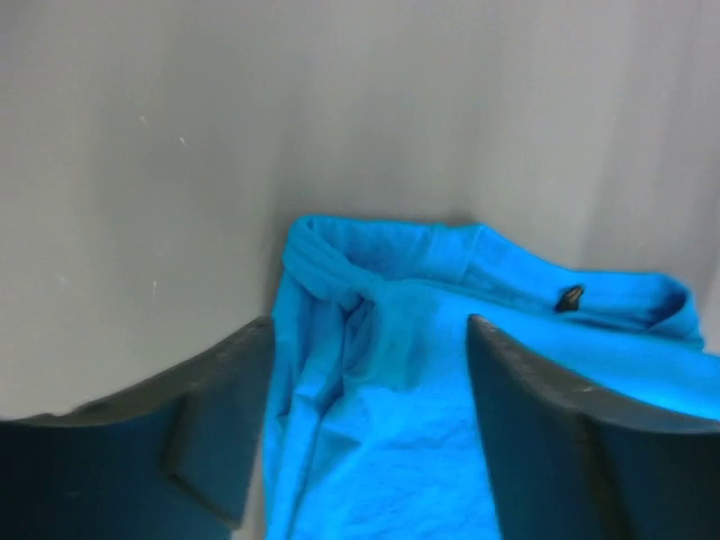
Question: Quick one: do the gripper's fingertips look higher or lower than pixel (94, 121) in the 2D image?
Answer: In the 2D image, the gripper's fingertips appear lower than pixel (94, 121).

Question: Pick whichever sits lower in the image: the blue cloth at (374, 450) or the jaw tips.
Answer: In the image, the blue cloth at (374, 450) appears lower than the jaw tips.

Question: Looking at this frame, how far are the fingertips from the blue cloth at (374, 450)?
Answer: That's about 7.2 cm.

